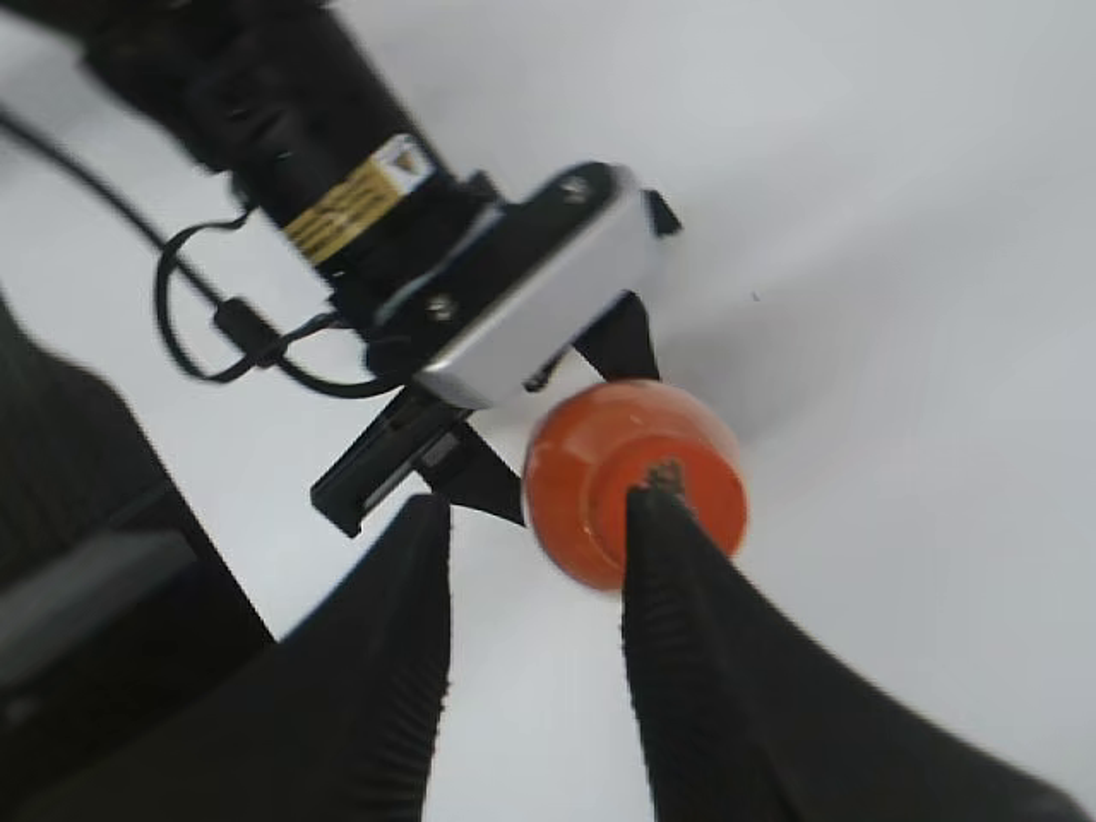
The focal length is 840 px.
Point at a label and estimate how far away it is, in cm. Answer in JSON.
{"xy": [398, 166], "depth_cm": 26.1}
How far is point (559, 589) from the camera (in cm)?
40.1
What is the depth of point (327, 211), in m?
0.258
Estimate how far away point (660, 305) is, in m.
0.415
